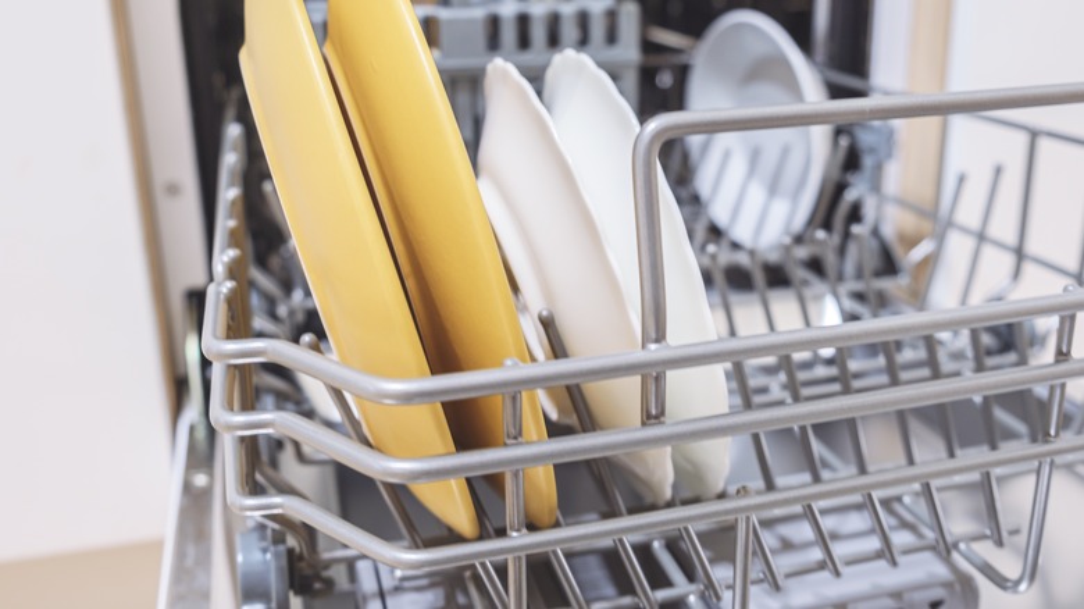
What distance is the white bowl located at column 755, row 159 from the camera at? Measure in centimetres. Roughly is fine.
109 centimetres

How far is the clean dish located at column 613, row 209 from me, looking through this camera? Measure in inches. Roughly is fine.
28 inches

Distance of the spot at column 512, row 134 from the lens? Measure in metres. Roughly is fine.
0.70 metres

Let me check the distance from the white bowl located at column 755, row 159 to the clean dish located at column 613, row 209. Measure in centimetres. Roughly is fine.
41 centimetres

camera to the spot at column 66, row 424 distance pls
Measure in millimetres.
837 millimetres

